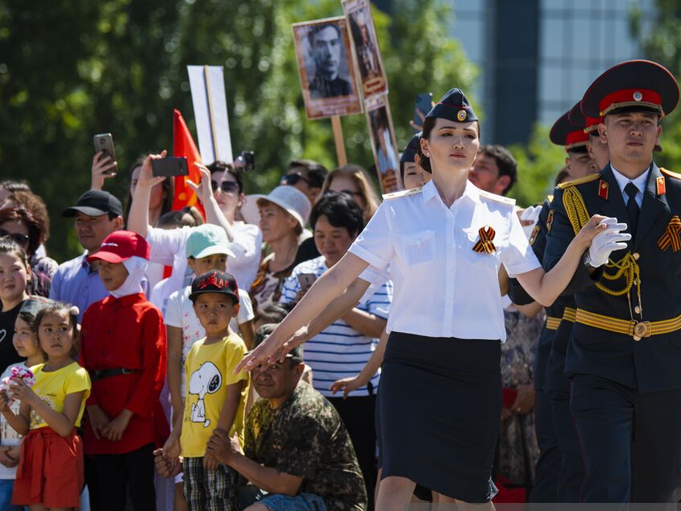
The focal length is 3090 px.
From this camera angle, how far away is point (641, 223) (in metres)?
12.5

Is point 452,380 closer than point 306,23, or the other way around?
point 452,380

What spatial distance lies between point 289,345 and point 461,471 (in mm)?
911

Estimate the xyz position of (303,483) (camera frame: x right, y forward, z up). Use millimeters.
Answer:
(-182, 15185, -1124)

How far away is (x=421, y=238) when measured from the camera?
12.2 metres

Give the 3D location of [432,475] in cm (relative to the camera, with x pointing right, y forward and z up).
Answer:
(36, 1217, -87)

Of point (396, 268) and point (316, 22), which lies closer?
point (396, 268)

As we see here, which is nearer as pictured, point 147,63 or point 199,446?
point 199,446

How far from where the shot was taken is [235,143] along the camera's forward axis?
172ft

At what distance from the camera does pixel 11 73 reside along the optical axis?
41.3 m

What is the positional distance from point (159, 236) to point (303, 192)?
71.5 inches

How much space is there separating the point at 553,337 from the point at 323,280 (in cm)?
209

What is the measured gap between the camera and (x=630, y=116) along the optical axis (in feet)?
41.1

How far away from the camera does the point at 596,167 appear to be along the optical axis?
598 inches

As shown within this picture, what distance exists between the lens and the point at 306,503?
1499 cm

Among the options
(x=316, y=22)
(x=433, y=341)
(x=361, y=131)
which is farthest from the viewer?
(x=361, y=131)

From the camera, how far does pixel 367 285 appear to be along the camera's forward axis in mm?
12757

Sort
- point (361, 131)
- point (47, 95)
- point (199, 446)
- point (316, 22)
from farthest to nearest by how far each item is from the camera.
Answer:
point (361, 131) → point (47, 95) → point (316, 22) → point (199, 446)

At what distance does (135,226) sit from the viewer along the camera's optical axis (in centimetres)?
1792

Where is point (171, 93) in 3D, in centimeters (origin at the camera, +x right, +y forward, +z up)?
(-276, 5037, 263)

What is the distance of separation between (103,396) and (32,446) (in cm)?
72

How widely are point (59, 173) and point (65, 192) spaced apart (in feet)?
0.95

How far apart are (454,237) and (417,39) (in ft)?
175
